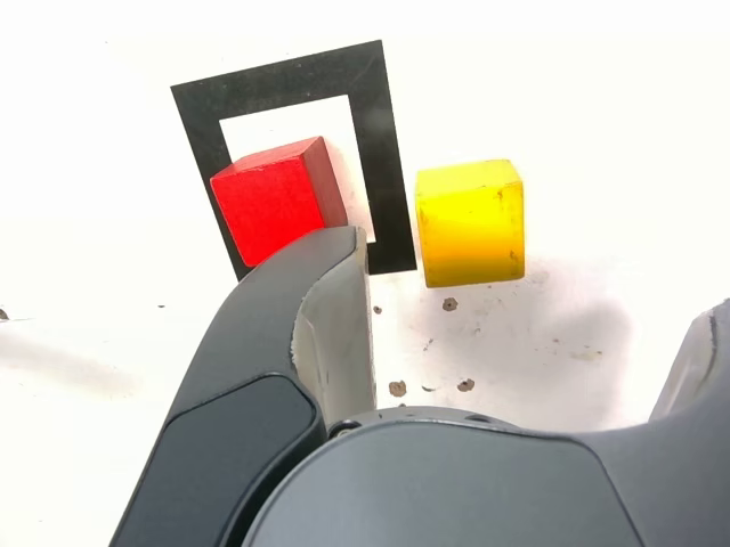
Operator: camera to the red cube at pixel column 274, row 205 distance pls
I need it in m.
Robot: 0.18
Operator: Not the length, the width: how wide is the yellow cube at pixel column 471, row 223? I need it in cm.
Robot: 4
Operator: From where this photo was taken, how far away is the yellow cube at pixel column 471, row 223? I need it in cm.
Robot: 17
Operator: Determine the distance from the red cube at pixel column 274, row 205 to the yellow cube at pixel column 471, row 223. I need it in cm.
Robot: 8
